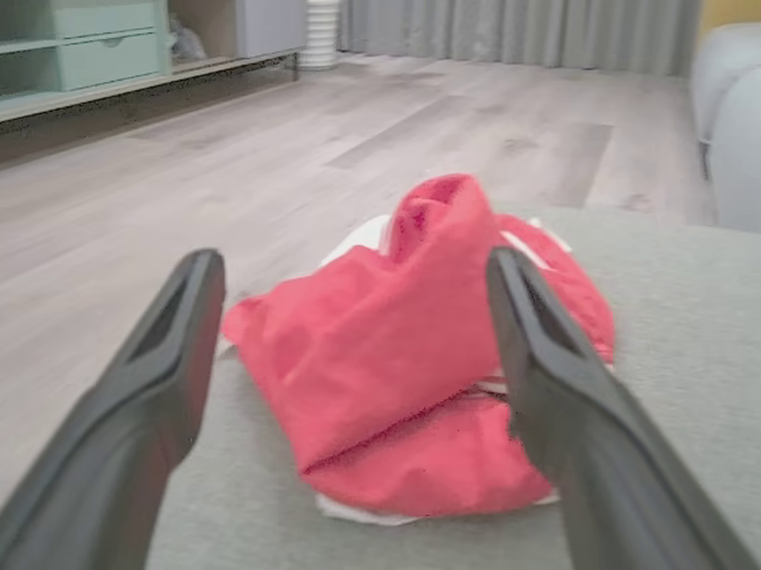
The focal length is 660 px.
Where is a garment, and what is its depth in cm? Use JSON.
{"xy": [369, 345], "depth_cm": 24.4}
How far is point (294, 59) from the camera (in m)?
3.196
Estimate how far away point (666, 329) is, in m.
0.341
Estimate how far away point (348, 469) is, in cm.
23.3
